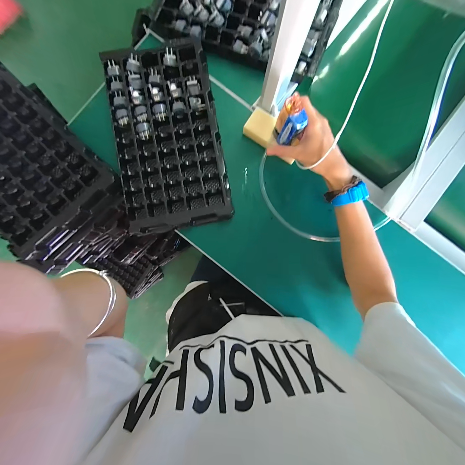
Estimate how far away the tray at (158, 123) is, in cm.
38.3
